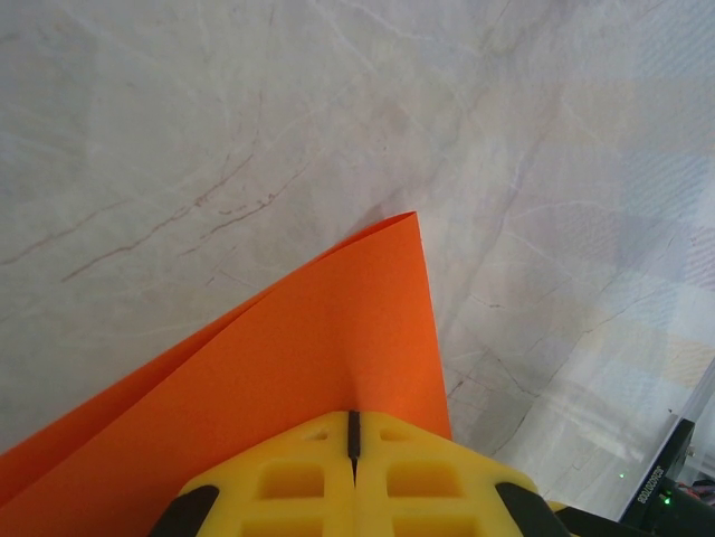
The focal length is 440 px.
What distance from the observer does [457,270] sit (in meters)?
0.10

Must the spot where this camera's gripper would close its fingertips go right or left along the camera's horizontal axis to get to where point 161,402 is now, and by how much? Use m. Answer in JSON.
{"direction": "left", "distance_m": 0.028}

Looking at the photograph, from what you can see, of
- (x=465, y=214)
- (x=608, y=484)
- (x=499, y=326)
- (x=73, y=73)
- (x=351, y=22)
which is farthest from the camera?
(x=608, y=484)

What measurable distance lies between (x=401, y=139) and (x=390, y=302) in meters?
0.03

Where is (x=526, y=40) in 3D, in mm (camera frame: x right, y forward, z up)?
(40, 98, 52)

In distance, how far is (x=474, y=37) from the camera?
8.6 centimetres

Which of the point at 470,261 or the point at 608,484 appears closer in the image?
the point at 470,261

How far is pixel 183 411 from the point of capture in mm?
65

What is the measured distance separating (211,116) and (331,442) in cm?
5.5

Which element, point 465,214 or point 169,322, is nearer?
point 169,322

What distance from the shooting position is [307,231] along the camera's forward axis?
0.07m

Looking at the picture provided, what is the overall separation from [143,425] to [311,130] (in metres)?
0.05

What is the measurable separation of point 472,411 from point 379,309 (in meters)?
0.06

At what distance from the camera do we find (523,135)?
0.352 feet

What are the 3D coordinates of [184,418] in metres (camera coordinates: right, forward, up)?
(-0.025, 0.066, -0.022)

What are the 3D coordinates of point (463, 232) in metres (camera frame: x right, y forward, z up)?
(0.026, 0.102, 0.009)

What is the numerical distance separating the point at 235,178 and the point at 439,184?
4.6cm

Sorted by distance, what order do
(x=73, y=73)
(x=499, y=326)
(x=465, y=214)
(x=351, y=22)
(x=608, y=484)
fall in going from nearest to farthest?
(x=73, y=73) < (x=351, y=22) < (x=465, y=214) < (x=499, y=326) < (x=608, y=484)

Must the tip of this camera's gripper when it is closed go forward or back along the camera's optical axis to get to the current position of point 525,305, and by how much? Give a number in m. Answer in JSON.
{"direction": "forward", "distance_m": 0.041}

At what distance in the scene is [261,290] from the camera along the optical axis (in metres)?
0.07

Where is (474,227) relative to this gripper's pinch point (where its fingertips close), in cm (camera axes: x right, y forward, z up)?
(2.8, 1.1, 4.5)

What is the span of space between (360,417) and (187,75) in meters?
0.07

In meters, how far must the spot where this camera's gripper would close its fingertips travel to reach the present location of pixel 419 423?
0.02

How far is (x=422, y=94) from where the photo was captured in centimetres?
8.1

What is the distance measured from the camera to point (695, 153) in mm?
209

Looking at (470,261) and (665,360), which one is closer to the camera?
(470,261)

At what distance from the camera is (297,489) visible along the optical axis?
0.237 ft
